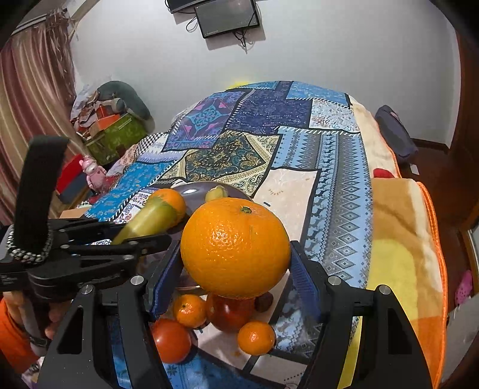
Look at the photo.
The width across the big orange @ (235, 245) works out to 0.064m.
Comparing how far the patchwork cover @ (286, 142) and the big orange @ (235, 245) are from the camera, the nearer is the big orange.
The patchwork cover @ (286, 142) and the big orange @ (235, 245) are 0.327m apart.
